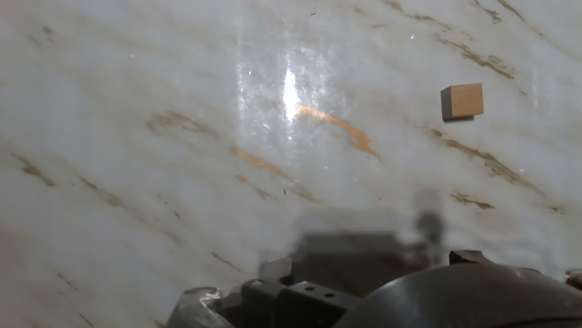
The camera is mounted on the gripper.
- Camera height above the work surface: 16.8 in
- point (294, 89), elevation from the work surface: 0.0 in
